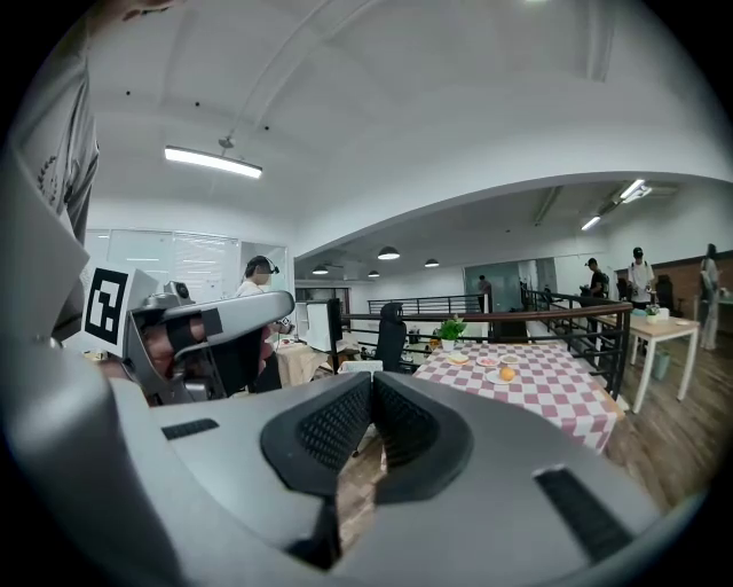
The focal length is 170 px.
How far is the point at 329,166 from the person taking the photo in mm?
2785

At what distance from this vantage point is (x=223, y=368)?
5.31 inches

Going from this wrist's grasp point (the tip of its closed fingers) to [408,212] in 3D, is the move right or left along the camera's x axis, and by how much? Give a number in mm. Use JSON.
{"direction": "right", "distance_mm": 441}

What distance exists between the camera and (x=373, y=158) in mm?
2139

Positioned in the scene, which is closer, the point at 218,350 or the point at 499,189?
the point at 218,350

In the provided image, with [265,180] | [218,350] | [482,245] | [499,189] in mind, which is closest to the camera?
[218,350]

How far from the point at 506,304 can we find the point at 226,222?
8.162 m

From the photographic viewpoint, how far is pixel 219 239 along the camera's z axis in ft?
7.599

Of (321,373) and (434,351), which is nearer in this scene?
(434,351)

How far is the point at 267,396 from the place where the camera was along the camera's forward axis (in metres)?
0.066

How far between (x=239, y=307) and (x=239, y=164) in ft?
7.955

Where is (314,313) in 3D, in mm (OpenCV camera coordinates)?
(-493, 209, 1460)

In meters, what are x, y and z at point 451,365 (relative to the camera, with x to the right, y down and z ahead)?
(0.534, 0.496, 1.018)

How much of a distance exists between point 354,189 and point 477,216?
12.698ft

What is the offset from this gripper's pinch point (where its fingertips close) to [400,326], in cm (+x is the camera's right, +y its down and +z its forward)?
(24.2, 23.5, 122.3)

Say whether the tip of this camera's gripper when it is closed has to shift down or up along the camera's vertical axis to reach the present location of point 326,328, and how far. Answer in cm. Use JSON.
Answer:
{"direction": "down", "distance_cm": 25.8}

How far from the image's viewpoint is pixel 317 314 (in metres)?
1.423

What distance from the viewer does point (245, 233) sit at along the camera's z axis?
2.656 metres

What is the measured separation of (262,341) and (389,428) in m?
0.147

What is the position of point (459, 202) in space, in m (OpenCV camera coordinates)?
(0.947, -0.928, 1.592)

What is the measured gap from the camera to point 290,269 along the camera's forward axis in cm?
335.2

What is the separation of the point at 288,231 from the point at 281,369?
9.328 ft

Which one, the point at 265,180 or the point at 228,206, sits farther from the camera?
the point at 265,180

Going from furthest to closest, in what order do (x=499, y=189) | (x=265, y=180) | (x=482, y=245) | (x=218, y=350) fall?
(x=482, y=245)
(x=265, y=180)
(x=499, y=189)
(x=218, y=350)

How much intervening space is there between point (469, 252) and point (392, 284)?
355.9cm

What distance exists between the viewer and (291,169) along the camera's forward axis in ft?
8.672

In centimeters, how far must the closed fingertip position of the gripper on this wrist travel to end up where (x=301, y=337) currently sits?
173.3
